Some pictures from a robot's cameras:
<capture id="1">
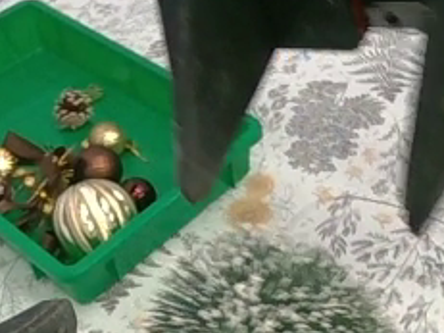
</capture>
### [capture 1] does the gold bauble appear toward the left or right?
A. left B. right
A

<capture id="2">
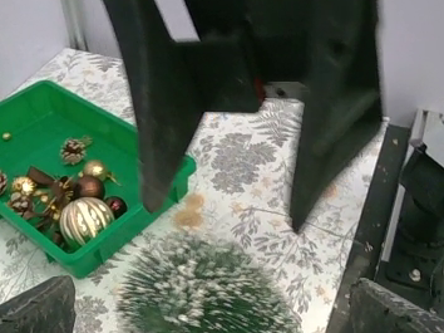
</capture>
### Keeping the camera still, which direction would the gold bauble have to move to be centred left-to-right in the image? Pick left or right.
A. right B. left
A

